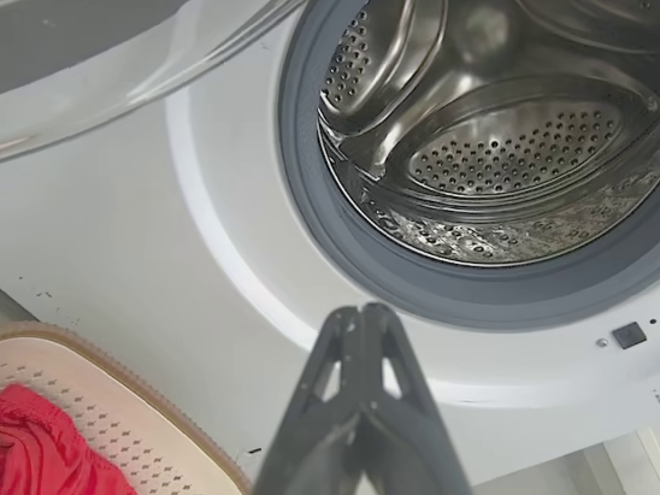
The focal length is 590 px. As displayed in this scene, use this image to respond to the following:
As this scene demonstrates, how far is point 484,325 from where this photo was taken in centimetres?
51.2

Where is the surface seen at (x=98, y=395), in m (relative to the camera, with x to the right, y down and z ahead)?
(-0.193, 0.125, 0.497)

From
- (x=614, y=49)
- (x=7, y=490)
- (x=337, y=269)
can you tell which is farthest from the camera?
(x=614, y=49)

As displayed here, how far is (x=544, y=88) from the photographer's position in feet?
2.547

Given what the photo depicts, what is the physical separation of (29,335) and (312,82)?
27.7 centimetres

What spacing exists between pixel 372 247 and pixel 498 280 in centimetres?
12.1

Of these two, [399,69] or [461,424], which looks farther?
[399,69]

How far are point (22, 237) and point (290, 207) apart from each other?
0.243 m

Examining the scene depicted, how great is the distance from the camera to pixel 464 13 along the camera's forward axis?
746mm

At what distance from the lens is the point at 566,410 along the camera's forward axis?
1.708ft

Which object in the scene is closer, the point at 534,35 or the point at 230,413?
the point at 230,413

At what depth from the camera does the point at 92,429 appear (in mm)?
518

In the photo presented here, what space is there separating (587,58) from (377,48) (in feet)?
0.881

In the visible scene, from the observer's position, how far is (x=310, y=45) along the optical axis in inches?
16.45

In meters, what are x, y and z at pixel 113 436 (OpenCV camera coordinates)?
(-0.191, 0.168, 0.522)

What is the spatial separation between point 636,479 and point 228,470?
69.77 inches

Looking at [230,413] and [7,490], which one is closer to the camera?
[7,490]

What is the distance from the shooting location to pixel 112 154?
472 mm

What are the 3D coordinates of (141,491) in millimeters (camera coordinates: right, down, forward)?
(-175, 227, 541)

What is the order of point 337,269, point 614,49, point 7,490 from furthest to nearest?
point 614,49, point 337,269, point 7,490

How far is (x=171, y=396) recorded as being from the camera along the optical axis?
2.001 ft

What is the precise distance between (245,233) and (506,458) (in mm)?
340

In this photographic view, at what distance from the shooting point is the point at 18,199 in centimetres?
51.3
